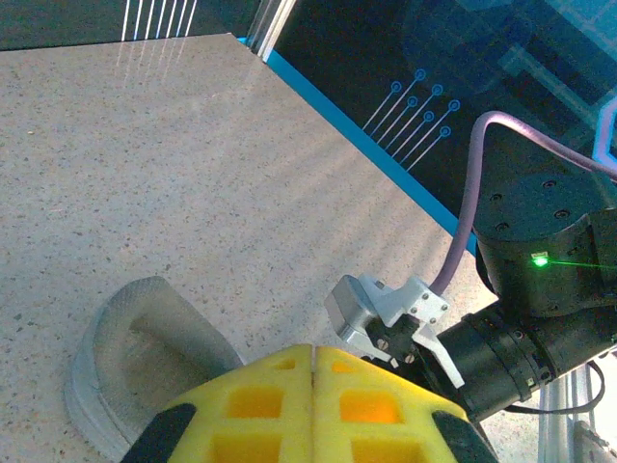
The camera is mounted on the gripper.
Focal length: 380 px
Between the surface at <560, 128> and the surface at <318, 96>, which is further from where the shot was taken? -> The surface at <318, 96> sits farther back.
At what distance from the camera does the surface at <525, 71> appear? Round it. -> Roughly 21 inches.
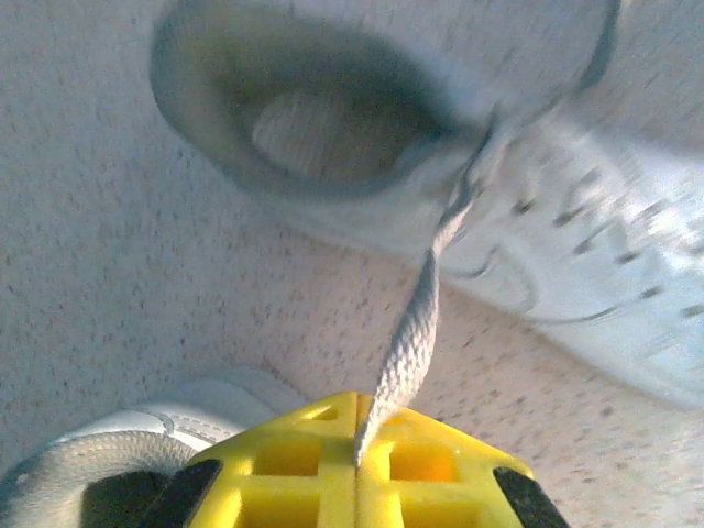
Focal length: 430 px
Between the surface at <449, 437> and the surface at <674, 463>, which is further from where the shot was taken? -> The surface at <674, 463> sits farther back.
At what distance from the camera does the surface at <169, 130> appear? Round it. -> Roughly 10 inches.
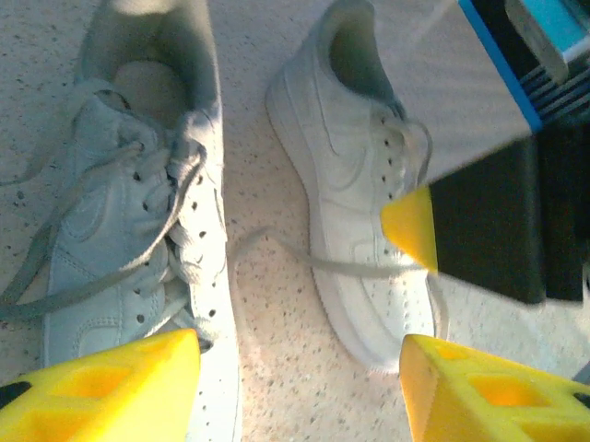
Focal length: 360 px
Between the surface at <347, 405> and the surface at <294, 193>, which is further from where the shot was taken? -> The surface at <294, 193> sits farther back.
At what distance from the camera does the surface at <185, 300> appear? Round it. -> Roughly 6 inches.
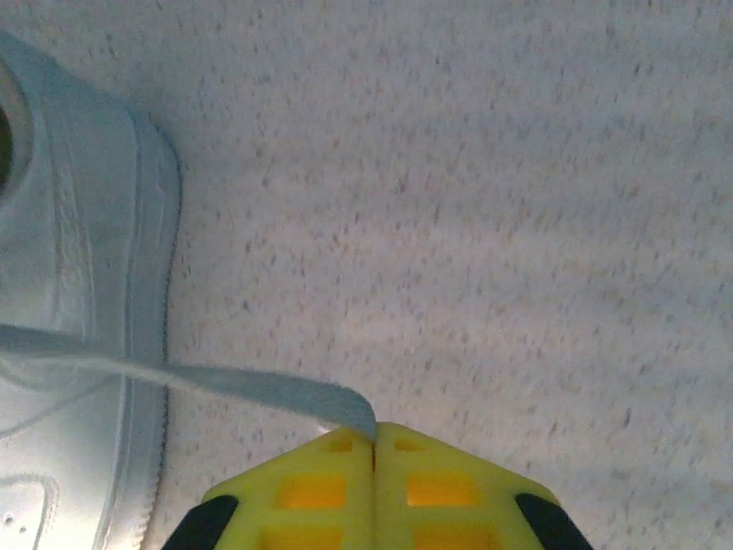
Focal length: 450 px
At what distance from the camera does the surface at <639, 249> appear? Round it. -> Roughly 8 inches.
